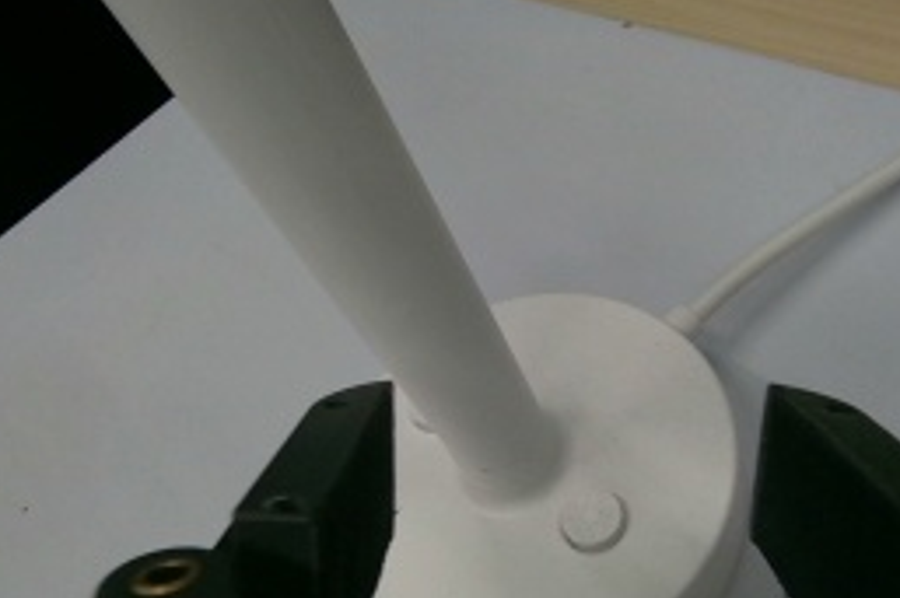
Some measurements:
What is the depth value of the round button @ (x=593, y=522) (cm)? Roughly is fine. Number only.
16

